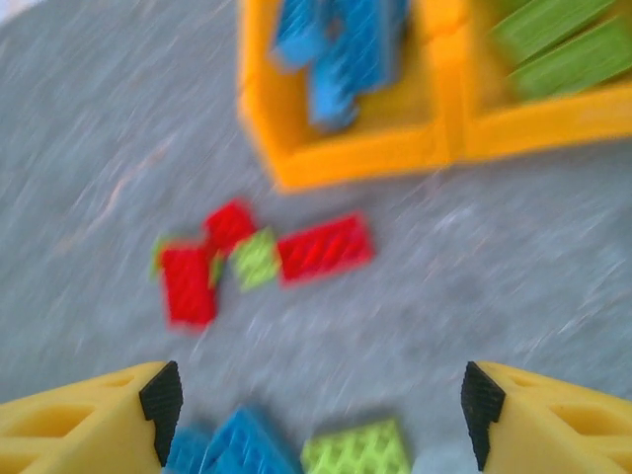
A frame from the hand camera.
I need to know: is the surface at (421,95) over 170 millimetres from the camera?
Options: Yes | No
Yes
Judge whether the surface at (130,154) lies more than 200 millimetres away from the camera.
Options: No | Yes
Yes
Could you estimate how far the surface at (442,184) is from the camera?
Options: 264 millimetres | 445 millimetres
264 millimetres
What's the camera's distance to the surface at (43,302)?
Options: 384 millimetres | 1149 millimetres | 664 millimetres
384 millimetres
Of the surface at (326,151) and the surface at (21,327), which one is farther from the camera?
Options: the surface at (21,327) | the surface at (326,151)
the surface at (21,327)
What depth does the camera see the surface at (415,98) at?
Options: 275 millimetres | 117 millimetres | 180 millimetres
275 millimetres
